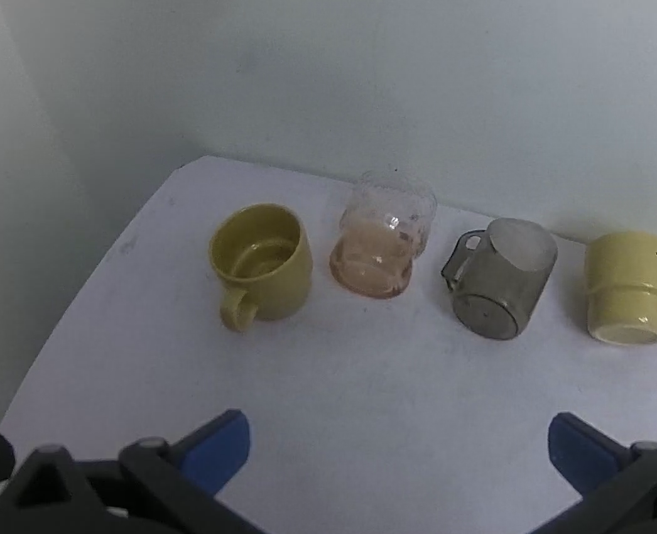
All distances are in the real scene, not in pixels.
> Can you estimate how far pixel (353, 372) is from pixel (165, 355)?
18.9 centimeters.
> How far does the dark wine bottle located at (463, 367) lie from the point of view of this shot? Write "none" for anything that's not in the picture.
none
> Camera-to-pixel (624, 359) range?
32.7 centimeters.
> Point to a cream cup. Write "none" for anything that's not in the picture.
(632, 288)
